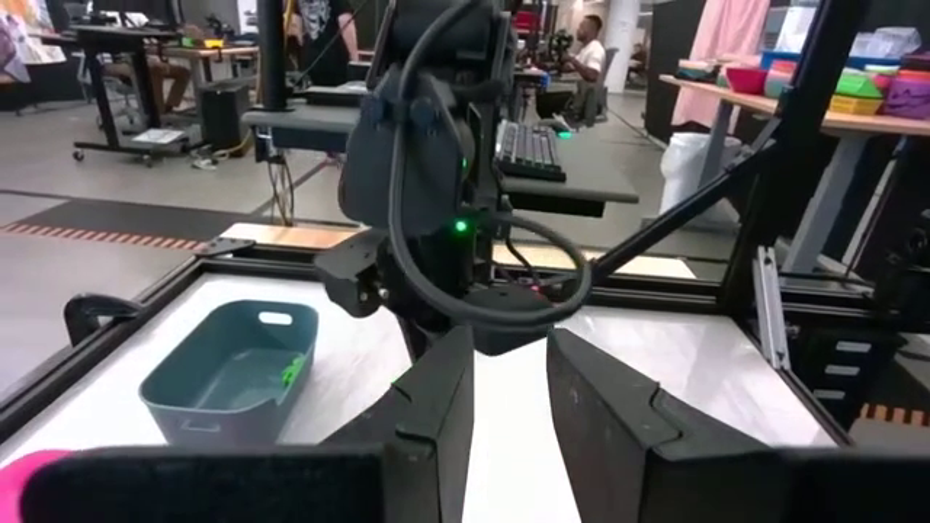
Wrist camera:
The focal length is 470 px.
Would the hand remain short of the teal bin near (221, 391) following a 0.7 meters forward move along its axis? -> No.
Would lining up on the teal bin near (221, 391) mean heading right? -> No.
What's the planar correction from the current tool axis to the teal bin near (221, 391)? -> 0.242 meters left, 0.203 meters down.
